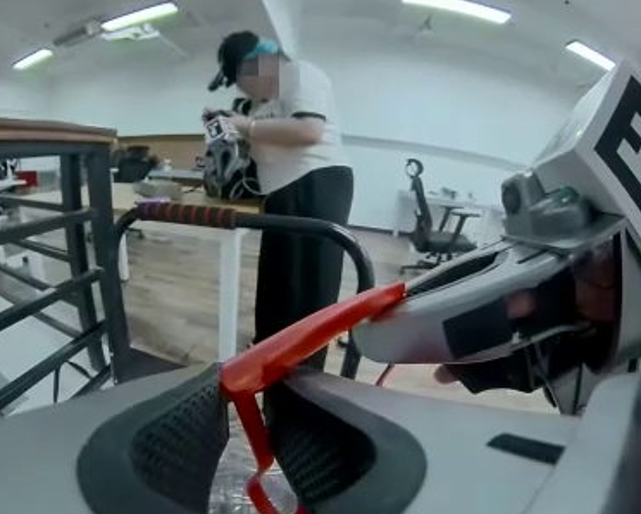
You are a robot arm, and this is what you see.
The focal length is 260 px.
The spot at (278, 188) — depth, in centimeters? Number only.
95.5
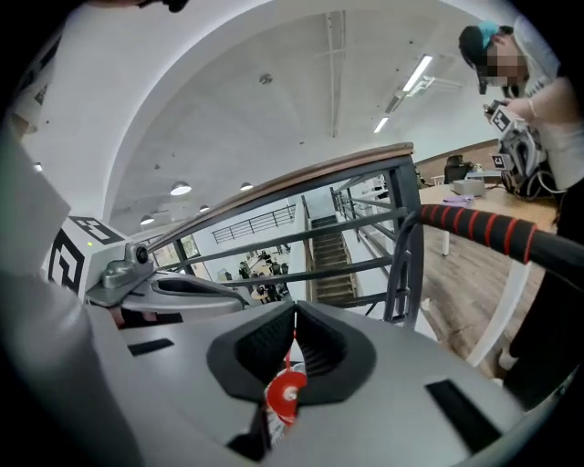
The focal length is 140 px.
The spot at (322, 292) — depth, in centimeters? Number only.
443.3
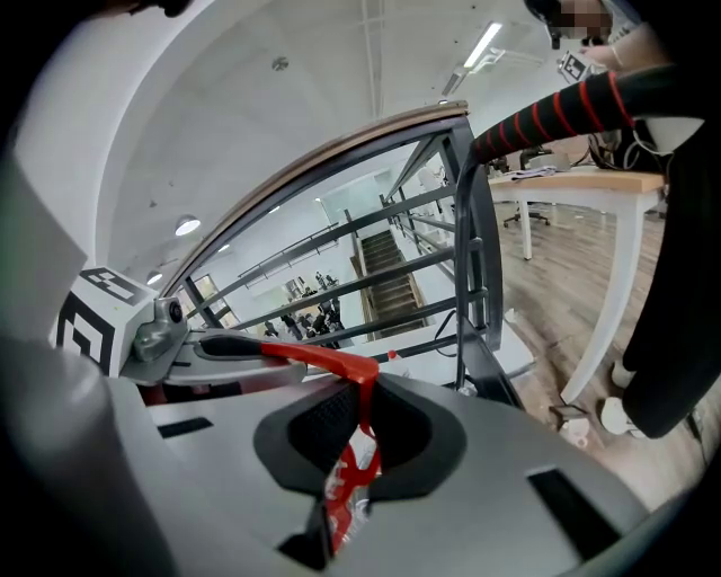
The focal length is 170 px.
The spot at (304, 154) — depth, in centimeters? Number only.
38.5
